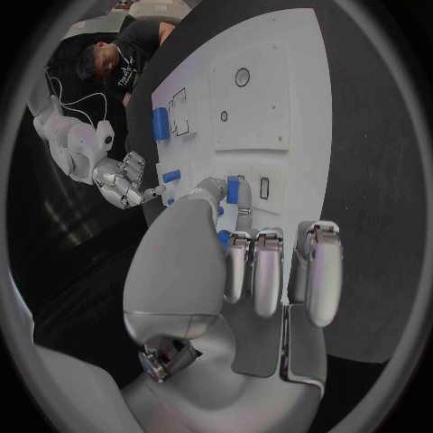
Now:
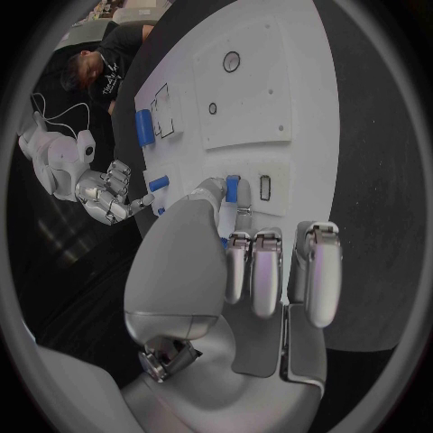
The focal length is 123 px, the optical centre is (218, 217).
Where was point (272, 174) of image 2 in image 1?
[271, 177]
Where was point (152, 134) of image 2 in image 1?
[167, 131]
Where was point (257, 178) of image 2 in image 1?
[258, 179]
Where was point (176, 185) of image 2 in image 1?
[186, 179]
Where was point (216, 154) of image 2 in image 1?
[224, 156]
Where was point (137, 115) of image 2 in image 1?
[155, 112]
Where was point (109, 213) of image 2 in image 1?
[124, 198]
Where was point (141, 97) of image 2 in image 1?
[158, 96]
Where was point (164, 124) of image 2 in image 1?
[180, 123]
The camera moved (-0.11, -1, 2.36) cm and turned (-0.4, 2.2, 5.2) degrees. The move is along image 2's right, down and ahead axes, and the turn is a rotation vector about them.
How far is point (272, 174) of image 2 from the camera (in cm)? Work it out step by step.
Same point in image 1: (271, 177)
Lens distortion: too large to triangulate
Estimated depth ≈ 12.0 cm
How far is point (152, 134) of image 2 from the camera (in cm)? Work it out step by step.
Same point in image 1: (167, 131)
Lens distortion: too large to triangulate
Estimated depth ≈ 21.4 cm
